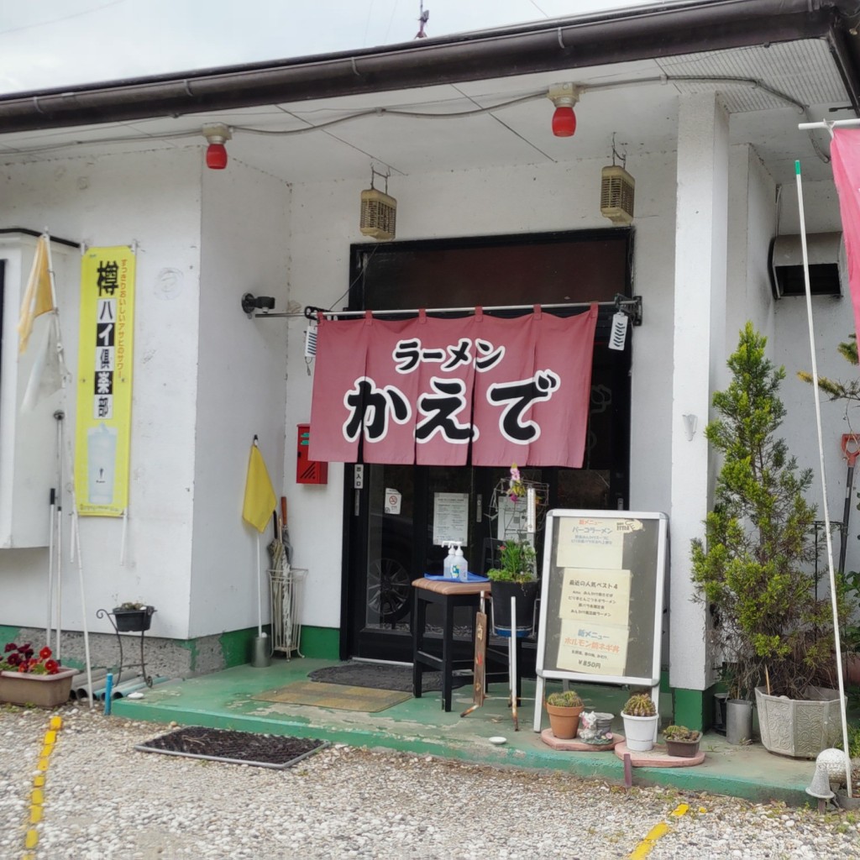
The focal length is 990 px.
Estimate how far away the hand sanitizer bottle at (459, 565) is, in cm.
716.8
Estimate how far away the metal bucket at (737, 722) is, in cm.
614.5
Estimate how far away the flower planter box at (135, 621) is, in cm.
746.1
